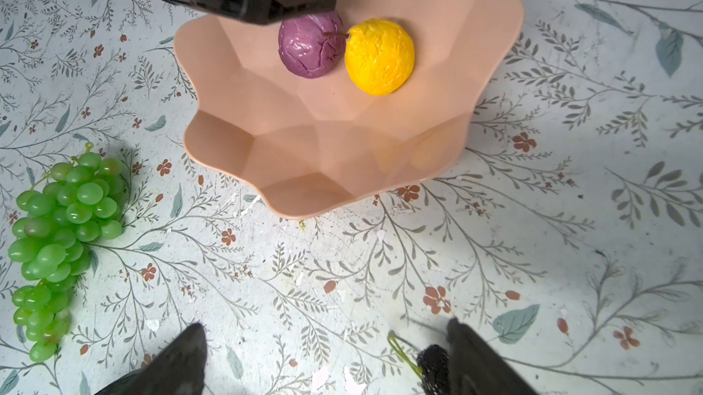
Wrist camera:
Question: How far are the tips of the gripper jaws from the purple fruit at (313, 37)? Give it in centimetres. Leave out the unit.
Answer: 20.1

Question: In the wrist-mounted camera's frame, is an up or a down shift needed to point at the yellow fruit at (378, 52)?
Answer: up

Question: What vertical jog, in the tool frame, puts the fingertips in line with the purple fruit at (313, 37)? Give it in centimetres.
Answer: up: 6.8

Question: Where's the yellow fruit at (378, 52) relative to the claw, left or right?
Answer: right

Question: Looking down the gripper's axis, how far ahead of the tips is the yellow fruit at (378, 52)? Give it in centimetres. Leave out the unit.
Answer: 16.6

